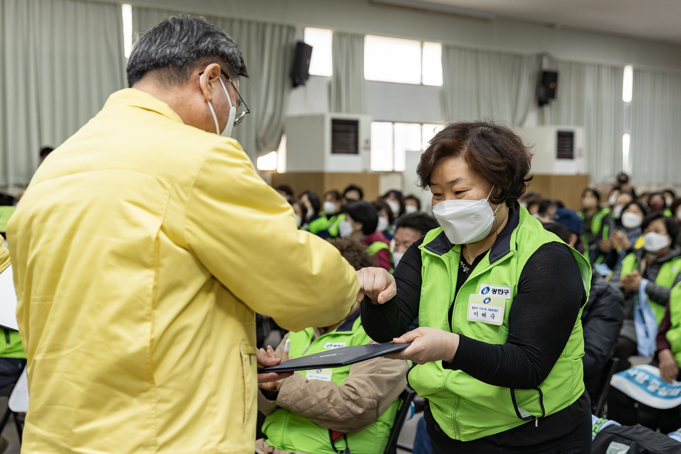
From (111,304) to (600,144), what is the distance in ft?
49.1

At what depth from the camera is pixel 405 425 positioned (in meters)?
3.79

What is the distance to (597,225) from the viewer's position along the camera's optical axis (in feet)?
26.1

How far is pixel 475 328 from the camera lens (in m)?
1.40

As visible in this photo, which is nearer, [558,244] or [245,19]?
[558,244]

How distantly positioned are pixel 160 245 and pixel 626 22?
47.4 feet

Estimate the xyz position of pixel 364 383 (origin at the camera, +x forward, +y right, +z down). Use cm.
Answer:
(210, 8, 51)

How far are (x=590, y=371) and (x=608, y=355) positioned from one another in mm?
120

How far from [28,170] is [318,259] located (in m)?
8.96

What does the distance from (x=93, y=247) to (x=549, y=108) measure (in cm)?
1380

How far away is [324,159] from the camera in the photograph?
9.99 m

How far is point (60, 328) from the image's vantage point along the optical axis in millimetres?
1073

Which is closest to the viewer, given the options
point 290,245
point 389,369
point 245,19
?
point 290,245

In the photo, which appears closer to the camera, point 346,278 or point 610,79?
point 346,278

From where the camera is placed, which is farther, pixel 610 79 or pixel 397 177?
pixel 610 79

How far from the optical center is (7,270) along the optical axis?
2.00 metres

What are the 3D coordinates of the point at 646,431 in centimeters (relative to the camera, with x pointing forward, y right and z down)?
(204, 98, 65)

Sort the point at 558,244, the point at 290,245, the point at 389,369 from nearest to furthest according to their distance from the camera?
the point at 290,245 < the point at 558,244 < the point at 389,369

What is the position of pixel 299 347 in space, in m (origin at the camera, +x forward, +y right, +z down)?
(2.36, -0.15, 0.45)

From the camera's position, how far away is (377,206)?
21.8ft

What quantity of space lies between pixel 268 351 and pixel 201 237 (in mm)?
781

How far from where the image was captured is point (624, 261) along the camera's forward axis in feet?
16.6

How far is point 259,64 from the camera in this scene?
1044 cm
